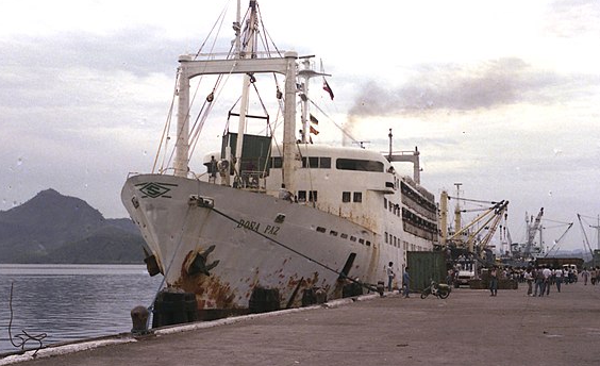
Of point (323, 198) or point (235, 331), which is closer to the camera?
point (235, 331)

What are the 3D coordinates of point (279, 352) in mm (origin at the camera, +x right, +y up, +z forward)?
(-363, -2967, 12867)

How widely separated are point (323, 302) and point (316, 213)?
354cm

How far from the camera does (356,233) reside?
33.6 m

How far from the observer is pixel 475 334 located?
53.2 feet

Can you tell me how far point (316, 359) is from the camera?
12.1 m

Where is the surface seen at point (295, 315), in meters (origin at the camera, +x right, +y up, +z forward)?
(-0.14, -3.91, 21.73)

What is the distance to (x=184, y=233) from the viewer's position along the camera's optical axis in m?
25.2

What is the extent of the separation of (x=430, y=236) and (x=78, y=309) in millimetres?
30926

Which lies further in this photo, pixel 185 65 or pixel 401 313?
pixel 185 65

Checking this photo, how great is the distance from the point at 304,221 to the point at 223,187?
4320 mm

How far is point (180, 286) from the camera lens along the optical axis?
2527 centimetres

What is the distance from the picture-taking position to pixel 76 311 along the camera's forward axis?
5592 centimetres

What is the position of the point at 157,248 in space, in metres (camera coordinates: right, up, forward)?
(-4.97, -2.29, 25.72)

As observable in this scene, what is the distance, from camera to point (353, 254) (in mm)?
33802

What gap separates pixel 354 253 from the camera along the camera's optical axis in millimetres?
33833

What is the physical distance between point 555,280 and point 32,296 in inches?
2141

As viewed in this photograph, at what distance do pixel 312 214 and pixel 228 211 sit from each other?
4.37 metres

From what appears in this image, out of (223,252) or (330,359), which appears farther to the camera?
(223,252)

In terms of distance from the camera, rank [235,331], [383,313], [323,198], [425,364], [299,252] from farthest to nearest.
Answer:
[323,198]
[299,252]
[383,313]
[235,331]
[425,364]

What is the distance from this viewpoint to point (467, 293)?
41.9 m

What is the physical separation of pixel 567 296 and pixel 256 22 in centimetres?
2118

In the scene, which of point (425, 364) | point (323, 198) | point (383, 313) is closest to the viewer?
point (425, 364)
